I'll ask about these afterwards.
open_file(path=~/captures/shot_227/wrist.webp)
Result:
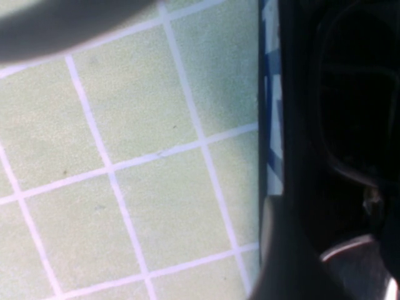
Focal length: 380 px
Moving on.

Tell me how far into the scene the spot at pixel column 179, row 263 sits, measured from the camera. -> Around 0.159 m
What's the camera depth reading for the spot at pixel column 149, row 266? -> Around 0.160 m
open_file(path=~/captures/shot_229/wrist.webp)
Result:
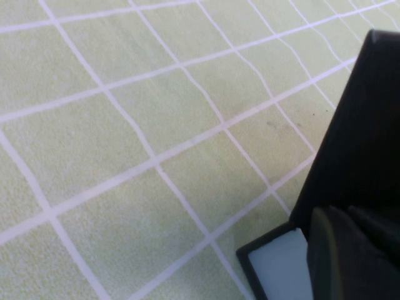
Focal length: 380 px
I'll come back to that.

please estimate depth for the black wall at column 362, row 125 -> Around 0.113 m
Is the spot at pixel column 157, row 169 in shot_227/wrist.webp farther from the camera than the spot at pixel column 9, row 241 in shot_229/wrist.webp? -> Yes
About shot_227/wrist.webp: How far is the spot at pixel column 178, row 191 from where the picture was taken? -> Around 0.152 m
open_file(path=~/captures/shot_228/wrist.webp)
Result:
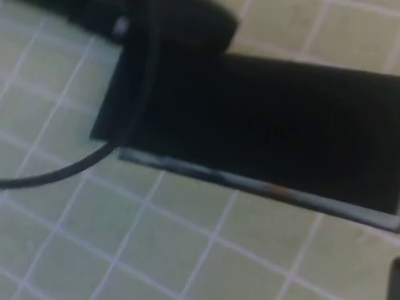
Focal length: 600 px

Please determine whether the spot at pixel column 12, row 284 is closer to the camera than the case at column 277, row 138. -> No
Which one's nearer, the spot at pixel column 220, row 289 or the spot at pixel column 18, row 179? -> The spot at pixel column 220, row 289
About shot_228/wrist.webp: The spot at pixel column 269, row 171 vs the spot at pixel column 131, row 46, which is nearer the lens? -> The spot at pixel column 269, row 171
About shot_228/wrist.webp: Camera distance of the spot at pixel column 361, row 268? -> Around 0.307 m
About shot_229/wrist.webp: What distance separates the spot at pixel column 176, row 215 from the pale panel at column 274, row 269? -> Around 0.044 m
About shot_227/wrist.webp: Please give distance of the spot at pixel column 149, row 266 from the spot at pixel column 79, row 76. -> Around 0.082 m
